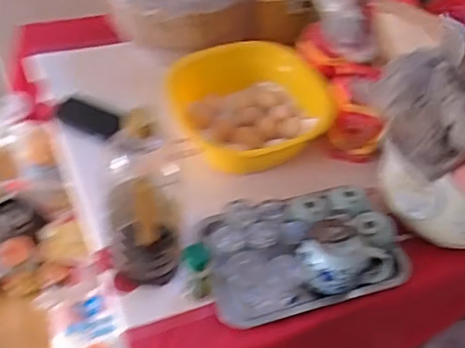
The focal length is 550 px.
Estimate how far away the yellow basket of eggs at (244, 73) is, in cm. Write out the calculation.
Endpoints: (169, 107), (334, 107)
Real size ≈ 29.5 cm
Size in pixels = 334 - 169 = 165 px
Distance = focal length × real size / size in pixels = 550 × 29.5 / 165 = 98.3 cm
